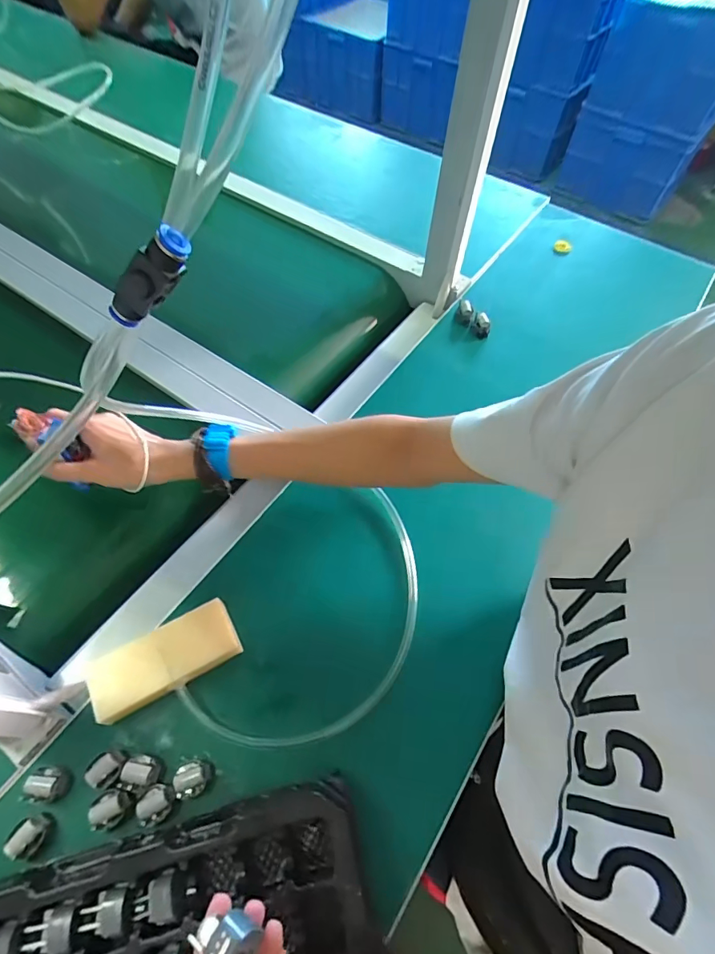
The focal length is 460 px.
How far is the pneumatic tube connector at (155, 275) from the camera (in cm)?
19.4
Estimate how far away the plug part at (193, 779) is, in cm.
35.7
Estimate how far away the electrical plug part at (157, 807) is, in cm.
34.5
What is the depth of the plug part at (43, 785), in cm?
35.1
